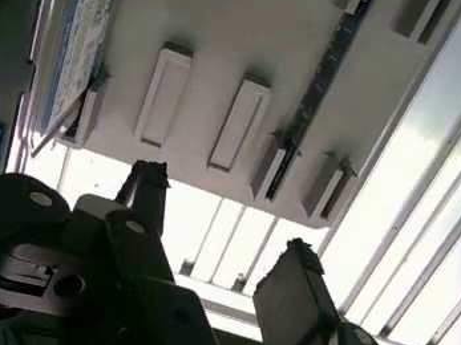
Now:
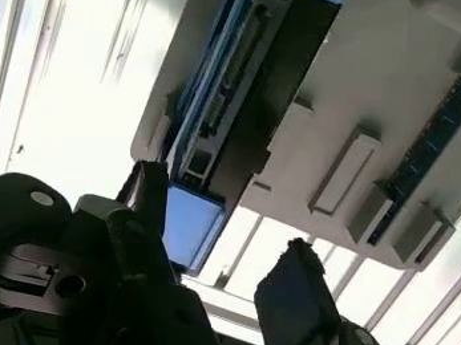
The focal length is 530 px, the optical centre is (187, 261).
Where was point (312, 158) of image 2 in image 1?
[202, 111]
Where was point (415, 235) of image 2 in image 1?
[319, 188]
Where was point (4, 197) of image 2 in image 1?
on the gripper
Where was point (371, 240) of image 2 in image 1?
[269, 195]
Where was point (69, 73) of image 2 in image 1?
out of view
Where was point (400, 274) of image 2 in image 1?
[319, 233]
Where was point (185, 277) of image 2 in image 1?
hidden
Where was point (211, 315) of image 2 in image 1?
hidden
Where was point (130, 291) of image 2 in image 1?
on the gripper
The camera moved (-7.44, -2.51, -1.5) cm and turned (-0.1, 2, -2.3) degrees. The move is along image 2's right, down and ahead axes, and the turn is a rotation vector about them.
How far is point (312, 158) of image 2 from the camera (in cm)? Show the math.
In image 1: (202, 111)
Lens distortion: small
Without the rotation = (202, 111) rotated by (0.1, -2, 2.3) degrees = (190, 110)
Disparity in x = 190 − 312 = -122 px
Pixels from centre = 190 − 187 = 3 px
Depth = (focal length × move right − pixels from centre × move ahead) ÷ disparity = (530 × (-7.44) − 3 × (-1.5)) ÷ (-122) = (-3943.2 − (-4.5)) ÷ (-122) = -3938.7 ÷ (-122) = 32.3 cm
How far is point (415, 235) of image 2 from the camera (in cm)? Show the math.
In image 1: (319, 188)
Lens distortion: small
Without the rotation = (319, 188) rotated by (0.1, -2, 2.3) degrees = (302, 193)
Disparity in x = 302 − 415 = -113 px
Pixels from centre = 302 − 187 = 115 px
Depth = (focal length × move right − pixels from centre × move ahead) ÷ disparity = (530 × (-7.44) − 115 × (-1.5)) ÷ (-113) = (-3943.2 − (-172.5)) ÷ (-113) = -3770.7 ÷ (-113) = 33.4 cm
